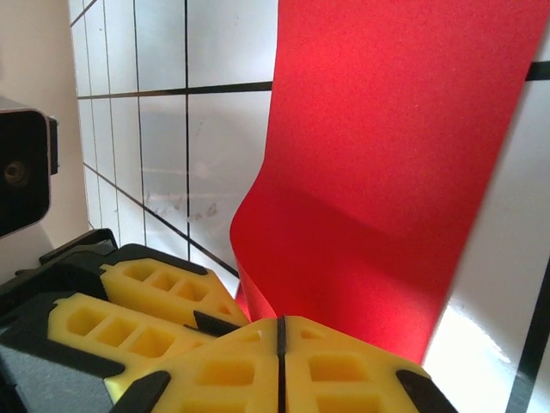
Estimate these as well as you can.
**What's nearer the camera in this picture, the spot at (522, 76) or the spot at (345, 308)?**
spot at (522, 76)

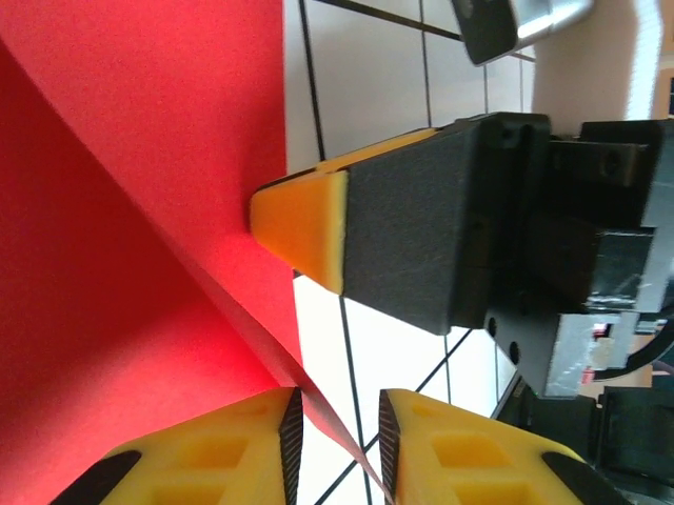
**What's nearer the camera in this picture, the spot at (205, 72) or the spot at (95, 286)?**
spot at (95, 286)

